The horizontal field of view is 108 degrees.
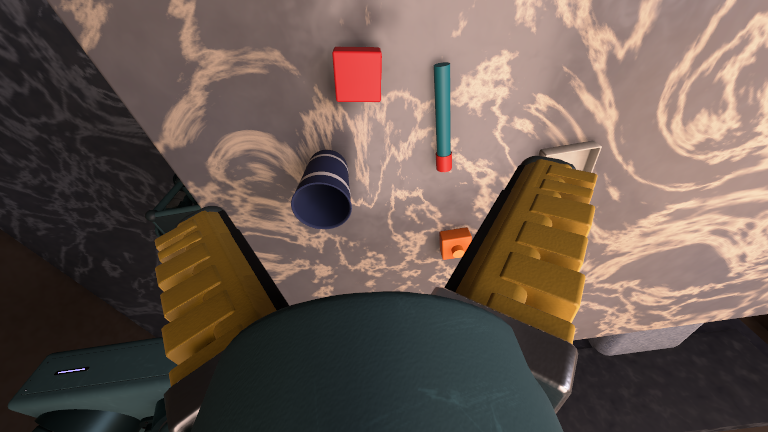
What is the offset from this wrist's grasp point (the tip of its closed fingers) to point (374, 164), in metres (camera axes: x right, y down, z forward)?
(-0.011, -0.085, 0.356)

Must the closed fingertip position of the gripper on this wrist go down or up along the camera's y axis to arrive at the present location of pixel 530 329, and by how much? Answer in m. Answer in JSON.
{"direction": "down", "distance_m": 0.023}

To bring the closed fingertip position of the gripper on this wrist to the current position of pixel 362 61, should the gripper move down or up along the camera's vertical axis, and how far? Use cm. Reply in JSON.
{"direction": "up", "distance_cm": 18.7}

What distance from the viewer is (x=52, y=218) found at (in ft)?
4.475

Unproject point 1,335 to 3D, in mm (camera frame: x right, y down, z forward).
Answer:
(-1802, 563, 1329)

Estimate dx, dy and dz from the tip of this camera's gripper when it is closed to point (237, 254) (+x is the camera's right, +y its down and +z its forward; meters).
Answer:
(-0.041, 0.014, -0.031)

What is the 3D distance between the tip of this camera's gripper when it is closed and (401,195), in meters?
0.405

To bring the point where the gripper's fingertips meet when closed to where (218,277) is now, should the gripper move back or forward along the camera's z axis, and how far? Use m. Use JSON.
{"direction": "back", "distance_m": 0.040}

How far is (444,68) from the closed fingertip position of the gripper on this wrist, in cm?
32.2

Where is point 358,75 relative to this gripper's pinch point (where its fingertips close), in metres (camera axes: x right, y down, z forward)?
(-0.027, -0.175, 0.236)

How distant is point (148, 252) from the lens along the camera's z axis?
1551 millimetres

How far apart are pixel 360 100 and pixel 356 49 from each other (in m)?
0.058

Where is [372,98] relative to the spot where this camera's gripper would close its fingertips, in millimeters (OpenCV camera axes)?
(-11, -154, 256)

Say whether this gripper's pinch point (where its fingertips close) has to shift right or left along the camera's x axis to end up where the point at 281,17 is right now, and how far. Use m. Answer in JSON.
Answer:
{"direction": "left", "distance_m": 0.118}

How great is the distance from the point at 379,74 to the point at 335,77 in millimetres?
55

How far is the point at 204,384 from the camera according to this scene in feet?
0.178

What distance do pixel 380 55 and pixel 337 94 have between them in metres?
0.072

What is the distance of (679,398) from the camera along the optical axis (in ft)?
4.232

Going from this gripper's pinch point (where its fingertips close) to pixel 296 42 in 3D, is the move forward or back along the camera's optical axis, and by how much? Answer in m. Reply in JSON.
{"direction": "forward", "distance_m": 0.236}

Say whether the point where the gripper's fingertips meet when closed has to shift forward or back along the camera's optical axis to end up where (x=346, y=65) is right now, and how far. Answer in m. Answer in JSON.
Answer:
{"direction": "forward", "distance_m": 0.228}
